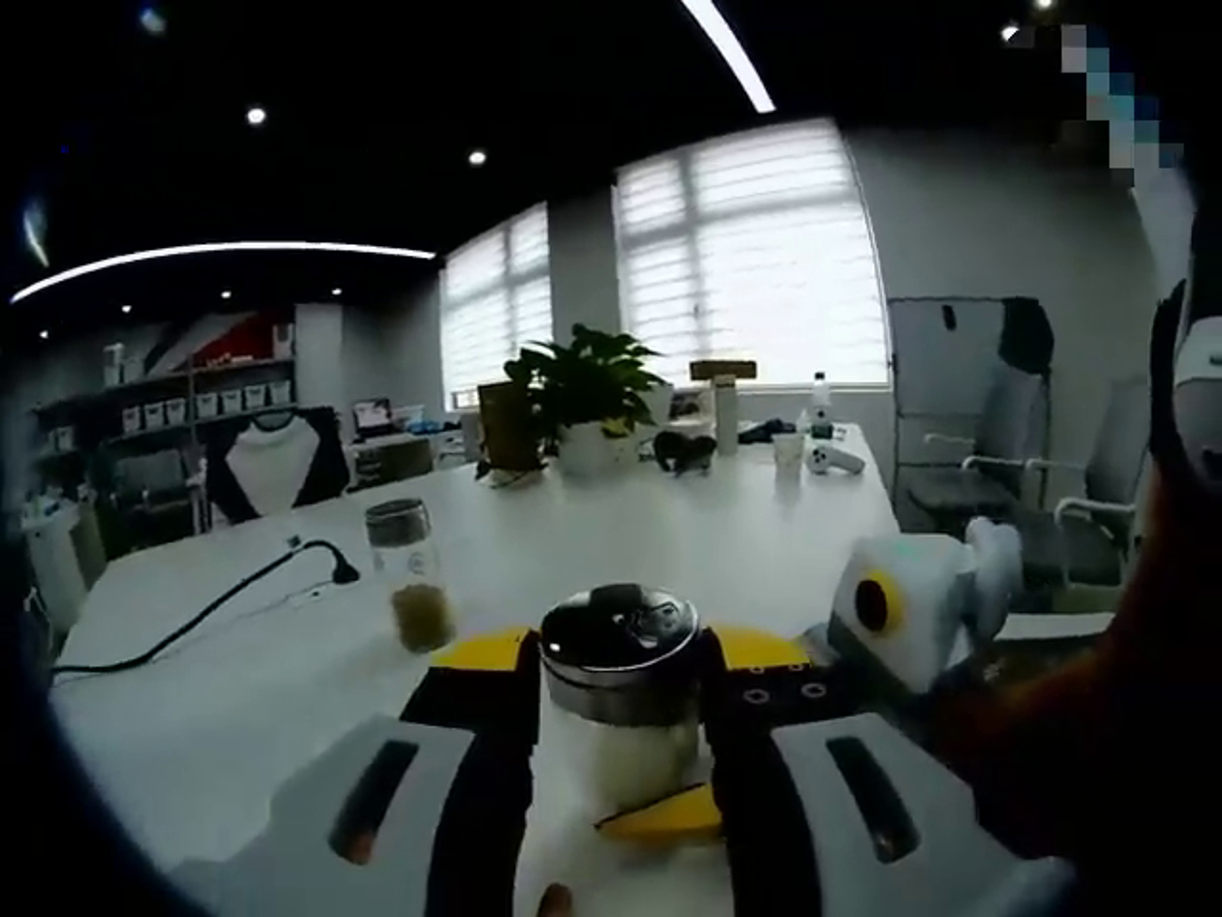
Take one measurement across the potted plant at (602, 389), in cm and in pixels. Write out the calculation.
True span ≈ 29.2 cm
Edges: (536, 423), (643, 369)
Span in the image = √((643 − 536)² + (423 − 369)²) = 120 px
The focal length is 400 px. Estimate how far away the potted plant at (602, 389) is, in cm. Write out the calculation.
Distance = focal length × true span ÷ span in the image = 400 × 29.2 ÷ 120 = 97.3 cm
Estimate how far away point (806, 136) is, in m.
1.757
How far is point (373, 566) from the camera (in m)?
0.455
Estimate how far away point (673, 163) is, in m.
2.292
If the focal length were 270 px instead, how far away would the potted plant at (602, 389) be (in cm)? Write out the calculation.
Distance = focal length × true span ÷ span in the image = 270 × 29.2 ÷ 120 = 65.7 cm
